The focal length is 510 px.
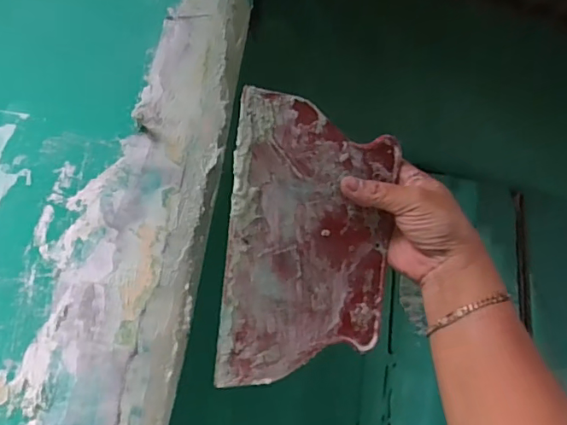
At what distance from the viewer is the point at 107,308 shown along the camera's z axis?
35.9cm

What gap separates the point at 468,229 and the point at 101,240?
0.274 meters

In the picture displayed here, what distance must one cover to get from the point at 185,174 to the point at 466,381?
0.835 ft

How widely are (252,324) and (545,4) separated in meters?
1.057

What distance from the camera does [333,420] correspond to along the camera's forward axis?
2.048 feet

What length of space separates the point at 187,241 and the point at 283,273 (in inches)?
2.99

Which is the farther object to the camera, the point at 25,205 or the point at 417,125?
the point at 417,125

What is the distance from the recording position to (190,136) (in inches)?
16.48

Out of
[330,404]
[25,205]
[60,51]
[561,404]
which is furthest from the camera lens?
[330,404]

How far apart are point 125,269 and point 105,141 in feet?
0.346

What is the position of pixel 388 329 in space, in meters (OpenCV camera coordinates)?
(0.140, 0.155, 0.678)

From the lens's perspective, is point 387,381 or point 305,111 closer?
point 305,111

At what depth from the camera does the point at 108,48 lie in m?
0.440

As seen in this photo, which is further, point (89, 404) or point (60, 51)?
point (60, 51)

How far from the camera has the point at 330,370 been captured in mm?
639

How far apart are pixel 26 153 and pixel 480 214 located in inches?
24.12

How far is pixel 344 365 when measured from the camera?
2.125ft

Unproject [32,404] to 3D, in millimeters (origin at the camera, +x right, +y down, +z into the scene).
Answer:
(-159, 122, 331)

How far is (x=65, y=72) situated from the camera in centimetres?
42.6

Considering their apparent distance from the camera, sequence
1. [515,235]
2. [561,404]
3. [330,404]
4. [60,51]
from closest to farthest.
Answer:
[561,404] → [60,51] → [330,404] → [515,235]

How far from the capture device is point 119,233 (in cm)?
38.0

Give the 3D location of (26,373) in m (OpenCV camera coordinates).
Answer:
(-0.165, 0.104, 0.337)

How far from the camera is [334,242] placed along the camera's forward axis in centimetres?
41.2
